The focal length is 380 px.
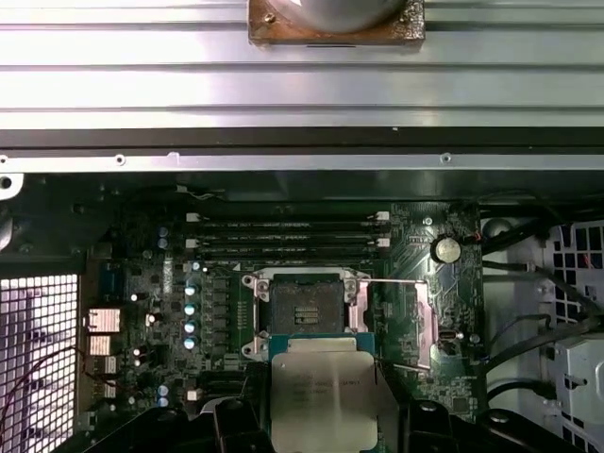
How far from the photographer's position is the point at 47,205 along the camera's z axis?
0.618 feet

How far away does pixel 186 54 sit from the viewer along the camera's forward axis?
33.2cm

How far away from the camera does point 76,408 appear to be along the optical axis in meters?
0.261

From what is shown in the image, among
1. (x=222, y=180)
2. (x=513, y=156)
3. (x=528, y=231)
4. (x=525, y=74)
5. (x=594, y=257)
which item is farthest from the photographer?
(x=525, y=74)

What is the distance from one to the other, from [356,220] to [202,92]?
0.175 metres

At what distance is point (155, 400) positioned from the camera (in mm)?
287

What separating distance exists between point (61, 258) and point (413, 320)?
25.7 cm

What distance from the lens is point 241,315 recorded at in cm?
29.9

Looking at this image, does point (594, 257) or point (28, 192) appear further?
point (594, 257)

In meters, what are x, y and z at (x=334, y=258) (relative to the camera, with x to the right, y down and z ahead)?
(0.028, 0.022, 0.301)

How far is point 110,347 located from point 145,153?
182mm

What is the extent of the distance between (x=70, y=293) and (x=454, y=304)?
0.287m

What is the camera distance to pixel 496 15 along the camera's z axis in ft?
1.102

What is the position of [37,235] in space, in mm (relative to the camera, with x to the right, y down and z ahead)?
(-136, 3, 192)

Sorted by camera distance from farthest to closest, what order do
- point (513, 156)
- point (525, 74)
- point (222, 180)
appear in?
point (525, 74) > point (222, 180) > point (513, 156)

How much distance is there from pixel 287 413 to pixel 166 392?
17.8cm

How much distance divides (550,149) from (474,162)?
0.033 m

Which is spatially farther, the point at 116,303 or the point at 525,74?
the point at 525,74

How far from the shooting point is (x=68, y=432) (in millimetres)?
261

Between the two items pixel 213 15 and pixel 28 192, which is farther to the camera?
pixel 213 15

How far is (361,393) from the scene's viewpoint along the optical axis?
148 mm

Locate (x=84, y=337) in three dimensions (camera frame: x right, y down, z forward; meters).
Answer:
(-0.156, 0.078, 0.269)

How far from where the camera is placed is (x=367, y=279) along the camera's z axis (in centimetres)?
29.9
